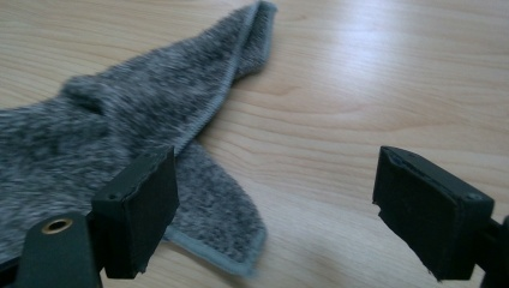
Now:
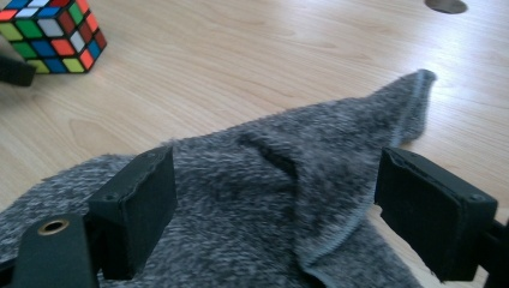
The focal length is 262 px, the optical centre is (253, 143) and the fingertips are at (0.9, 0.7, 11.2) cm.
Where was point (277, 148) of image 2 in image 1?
[85, 90]
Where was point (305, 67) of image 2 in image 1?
[163, 23]
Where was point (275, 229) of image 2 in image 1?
[107, 177]
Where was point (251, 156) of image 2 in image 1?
[54, 103]
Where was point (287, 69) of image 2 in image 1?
[144, 26]
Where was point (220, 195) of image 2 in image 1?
[35, 152]
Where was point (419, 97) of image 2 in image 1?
[253, 26]
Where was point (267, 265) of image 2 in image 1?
[81, 209]
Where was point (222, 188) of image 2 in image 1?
[31, 144]
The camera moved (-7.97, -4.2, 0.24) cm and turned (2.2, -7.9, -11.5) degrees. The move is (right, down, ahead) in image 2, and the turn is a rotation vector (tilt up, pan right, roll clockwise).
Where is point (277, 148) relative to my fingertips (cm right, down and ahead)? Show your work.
In image 1: (85, 90)
Lens distortion: small
Without the rotation = (85, 90) rotated by (-2.2, 7.9, 11.5) degrees = (145, 77)
Parallax in x = 145 - 277 = -132 px
Pixels from centre = 145 - 253 = -108 px
Depth = (focal length * move right - pixels from centre * move ahead) / parallax = (262 * (-7.97) - (-108) * 0.24) / (-132) = (-2088.14 - (-25.92)) / (-132) = -2062.22 / (-132) = 15.6 cm
Right of the camera = (x - centre x) * depth / focal length = (277 - 253) * 15.6 / 262 = 1.4 cm
Down from the camera = (y - centre y) * depth / focal length = (148 - 143) * 15.6 / 262 = 0.3 cm
From the fingertips = (right, down, depth) - fingertips = (1.4, 0.3, 15.6) - (0.9, 0.7, 11.2) = (0.5, -0.4, 4.4) cm
Between the fingers? no
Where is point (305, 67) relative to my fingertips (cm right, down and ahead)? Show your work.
In image 1: (163, 23)
Lens distortion: small
Without the rotation = (163, 23) rotated by (-2.2, 7.9, 11.5) degrees = (226, 27)
Parallax in x = 226 - 305 = -79 px
Pixels from centre = 226 - 253 = -27 px
Depth = (focal length * move right - pixels from centre * move ahead) / parallax = (262 * (-7.97) - (-27) * 0.24) / (-79) = (-2088.14 - (-6.48)) / (-79) = -2081.66 / (-79) = 26.4 cm
Right of the camera = (x - centre x) * depth / focal length = (305 - 253) * 26.4 / 262 = 5.2 cm
Down from the camera = (y - centre y) * depth / focal length = (67 - 143) * 26.4 / 262 = -7.7 cm
From the fingertips = (right, down, depth) - fingertips = (5.2, -7.7, 26.4) - (0.9, 0.7, 11.2) = (4.3, -8.4, 15.2) cm
Between the fingers? no
